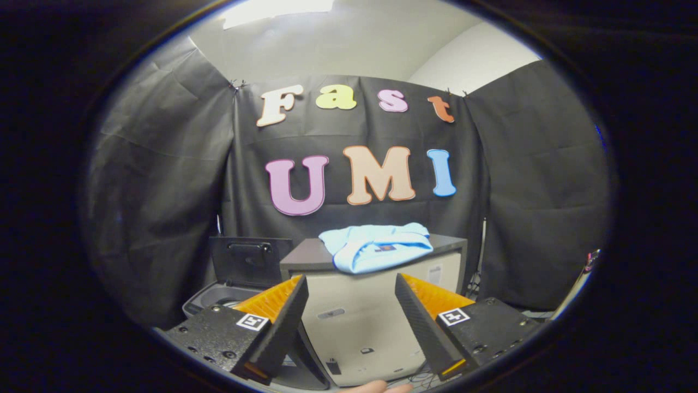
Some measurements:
### Where in the image do you see a light blue garment, and how far from the camera (in centimeters)?
<376, 246>, 31.1 centimetres

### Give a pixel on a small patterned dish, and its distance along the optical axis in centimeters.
Not in the image

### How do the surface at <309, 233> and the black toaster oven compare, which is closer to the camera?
No black toaster oven in this image

### What's the distance to the surface at <379, 315> from the camera position? I need it in centimeters. Leave out the unit.
28.6

### Give the depth of the surface at <242, 170> relative to the camera. I need it in centimeters. Leave out the unit.
75.7

